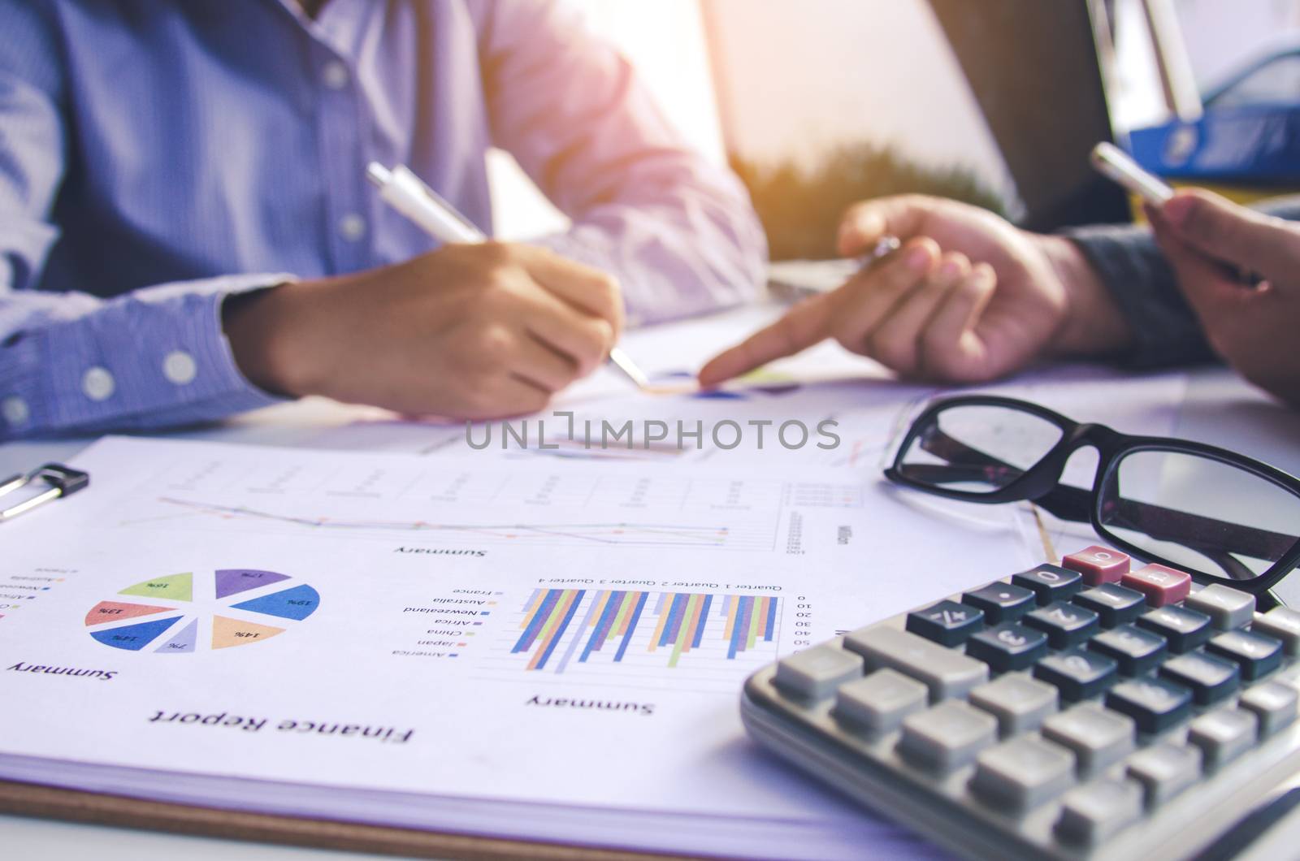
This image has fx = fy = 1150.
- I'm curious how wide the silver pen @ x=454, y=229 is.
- 0.4 inches
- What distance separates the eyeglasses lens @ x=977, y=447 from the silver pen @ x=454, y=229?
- 7.5 inches
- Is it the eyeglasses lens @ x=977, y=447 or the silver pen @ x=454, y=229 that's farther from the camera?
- The silver pen
